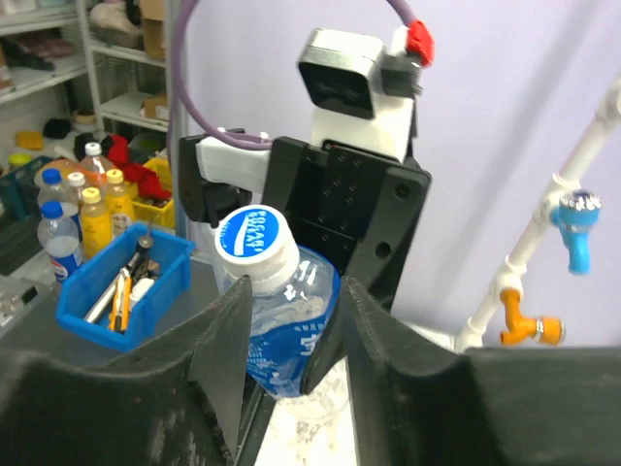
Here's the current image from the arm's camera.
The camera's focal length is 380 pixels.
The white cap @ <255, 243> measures 3 centimetres across.
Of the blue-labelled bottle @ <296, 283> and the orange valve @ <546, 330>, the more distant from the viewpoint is the orange valve.
